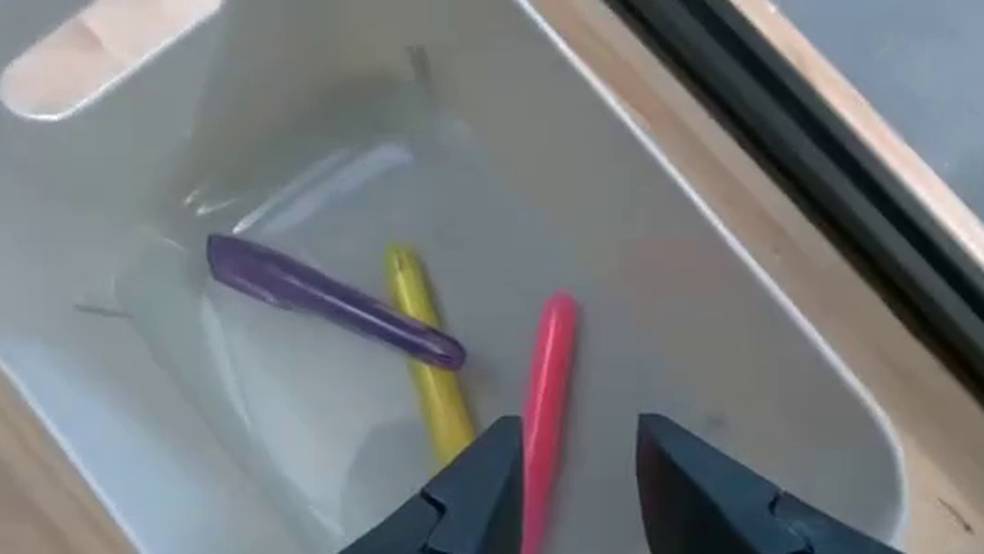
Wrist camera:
Along the direction of approach, how far does the purple marker at x=251, y=268 lie ahead of the tips?
Options: 0.08 m | 0.04 m | 0.02 m | 0.17 m
Answer: 0.08 m
Along the direction of approach, how far does the yellow marker at x=437, y=387 lie ahead of the tips?
Options: 0.07 m | 0.29 m | 0.14 m | 0.61 m
Answer: 0.07 m
How far apart sideways are the gripper tips and the purple marker at x=251, y=268, and in what direction?
Options: left 0.10 m | right 0.10 m
Answer: left 0.10 m
Give me the side offset to the yellow marker at x=437, y=387, measured from the fingertips.
Options: right 0.04 m | left 0.04 m
Answer: left 0.04 m
